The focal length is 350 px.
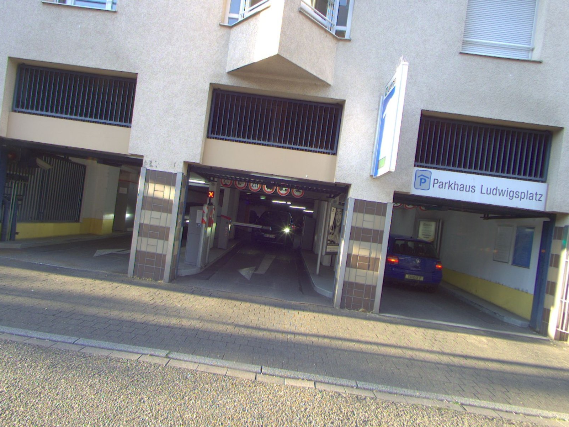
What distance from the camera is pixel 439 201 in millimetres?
7086

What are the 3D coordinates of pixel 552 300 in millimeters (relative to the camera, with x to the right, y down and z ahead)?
(5012, 1572, 6793)

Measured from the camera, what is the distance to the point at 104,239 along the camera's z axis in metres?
11.3

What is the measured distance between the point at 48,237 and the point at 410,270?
9.74m

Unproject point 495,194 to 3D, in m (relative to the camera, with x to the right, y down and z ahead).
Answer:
(3.97, -0.35, 6.83)

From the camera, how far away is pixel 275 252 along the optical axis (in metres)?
14.3

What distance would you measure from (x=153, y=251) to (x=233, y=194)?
879cm

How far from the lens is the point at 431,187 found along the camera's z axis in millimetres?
6824

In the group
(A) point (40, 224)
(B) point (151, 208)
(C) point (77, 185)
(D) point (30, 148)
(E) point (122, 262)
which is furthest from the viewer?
(C) point (77, 185)

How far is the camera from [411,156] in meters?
6.65

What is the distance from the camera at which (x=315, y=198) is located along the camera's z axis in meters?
15.0

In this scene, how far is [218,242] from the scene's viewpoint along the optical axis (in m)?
11.9

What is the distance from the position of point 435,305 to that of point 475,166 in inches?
127

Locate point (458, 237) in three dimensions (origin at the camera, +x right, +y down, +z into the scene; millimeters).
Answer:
(5377, 734, 11141)

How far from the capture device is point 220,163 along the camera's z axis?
6.80 metres

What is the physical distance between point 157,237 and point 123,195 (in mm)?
7855

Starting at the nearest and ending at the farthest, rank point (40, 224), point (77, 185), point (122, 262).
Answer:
point (122, 262) < point (40, 224) < point (77, 185)

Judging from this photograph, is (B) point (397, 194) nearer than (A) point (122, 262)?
Yes

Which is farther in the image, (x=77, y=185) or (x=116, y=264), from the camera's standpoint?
(x=77, y=185)

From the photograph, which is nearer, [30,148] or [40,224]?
[30,148]

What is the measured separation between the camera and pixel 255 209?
34.8 metres

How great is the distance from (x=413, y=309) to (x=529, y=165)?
3.46 metres

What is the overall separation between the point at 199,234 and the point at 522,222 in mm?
7471
